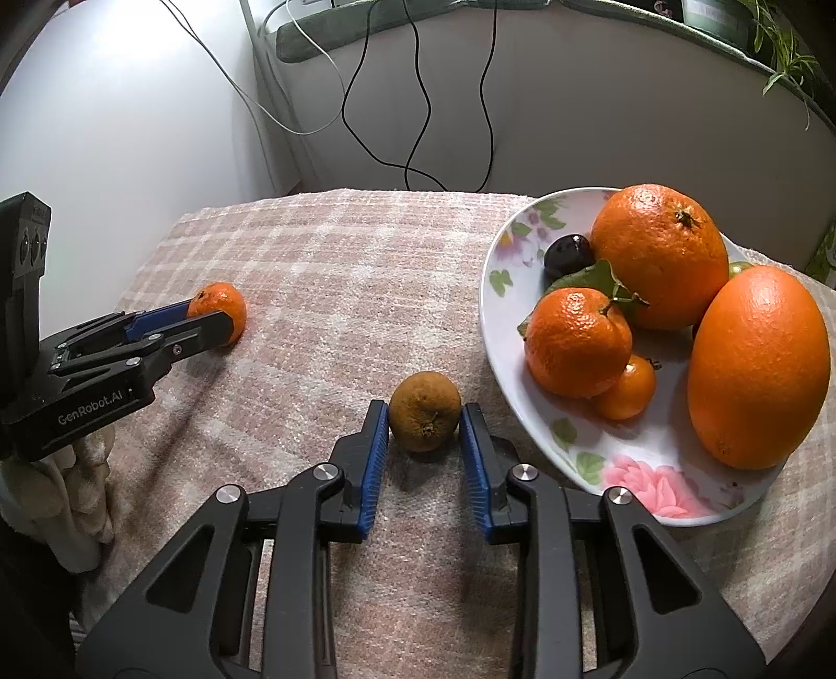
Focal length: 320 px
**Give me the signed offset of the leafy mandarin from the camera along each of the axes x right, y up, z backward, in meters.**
(0.046, -0.006, -0.086)

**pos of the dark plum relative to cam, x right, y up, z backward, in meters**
(0.066, 0.033, -0.130)

